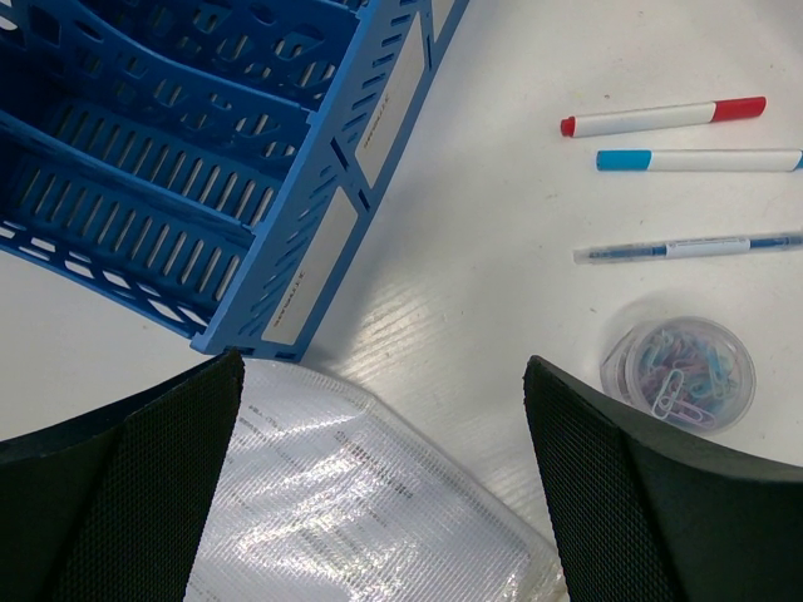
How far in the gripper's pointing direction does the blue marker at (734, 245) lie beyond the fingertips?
133 mm
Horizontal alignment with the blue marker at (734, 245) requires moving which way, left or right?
Right
